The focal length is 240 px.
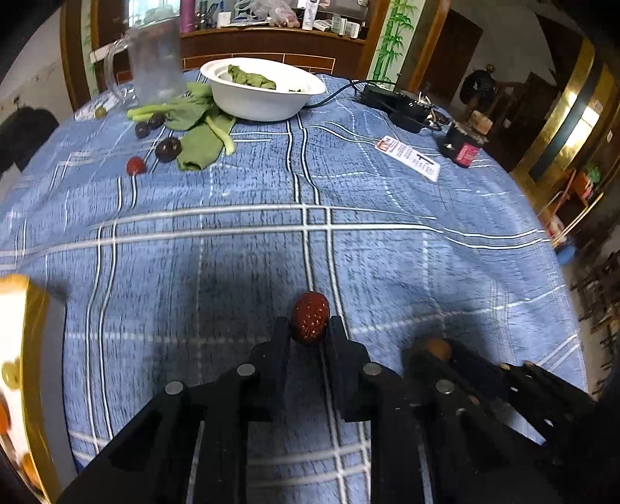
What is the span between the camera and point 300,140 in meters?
0.23

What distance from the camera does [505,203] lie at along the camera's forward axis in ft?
0.79

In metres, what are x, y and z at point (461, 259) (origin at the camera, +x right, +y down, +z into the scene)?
(0.121, -0.001, 0.160)

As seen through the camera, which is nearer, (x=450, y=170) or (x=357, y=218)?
(x=357, y=218)

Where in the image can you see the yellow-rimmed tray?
(32, 349)

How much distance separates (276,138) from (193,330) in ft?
0.65

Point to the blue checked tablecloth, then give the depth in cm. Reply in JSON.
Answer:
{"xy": [387, 251], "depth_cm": 16.2}

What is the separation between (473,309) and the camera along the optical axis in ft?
0.50

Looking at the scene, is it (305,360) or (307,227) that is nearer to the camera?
(305,360)

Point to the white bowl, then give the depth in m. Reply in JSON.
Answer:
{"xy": [263, 102], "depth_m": 0.199}

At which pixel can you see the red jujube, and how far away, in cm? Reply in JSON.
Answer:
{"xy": [310, 317], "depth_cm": 11.8}

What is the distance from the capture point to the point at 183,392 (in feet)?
0.20

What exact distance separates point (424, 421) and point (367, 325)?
0.262 feet

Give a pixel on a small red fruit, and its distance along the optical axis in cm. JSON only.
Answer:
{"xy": [136, 166], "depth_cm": 16.7}

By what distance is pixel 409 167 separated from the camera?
0.24 meters

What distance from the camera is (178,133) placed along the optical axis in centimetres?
21.0

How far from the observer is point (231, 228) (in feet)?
0.51

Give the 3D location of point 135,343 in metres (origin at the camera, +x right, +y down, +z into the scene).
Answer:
(-0.101, 0.048, 0.106)

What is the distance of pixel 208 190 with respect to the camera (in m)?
0.17

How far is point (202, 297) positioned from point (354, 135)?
246mm

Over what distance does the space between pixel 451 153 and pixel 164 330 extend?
0.39 m

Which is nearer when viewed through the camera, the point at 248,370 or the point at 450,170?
the point at 248,370
